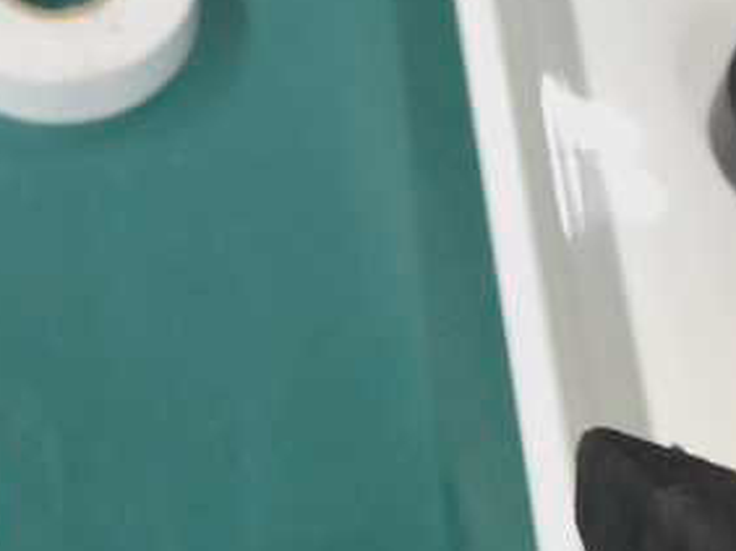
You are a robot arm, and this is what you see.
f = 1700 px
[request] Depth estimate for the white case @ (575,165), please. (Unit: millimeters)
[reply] Somewhere near 456 millimeters.
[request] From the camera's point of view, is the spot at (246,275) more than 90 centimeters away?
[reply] No.
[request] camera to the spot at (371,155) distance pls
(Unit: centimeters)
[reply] That's 45.3 centimeters.
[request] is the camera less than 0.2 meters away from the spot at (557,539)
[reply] No.
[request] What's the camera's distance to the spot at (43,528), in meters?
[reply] Close to 0.392 meters.
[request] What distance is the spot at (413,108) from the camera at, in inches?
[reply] Its depth is about 18.2 inches.
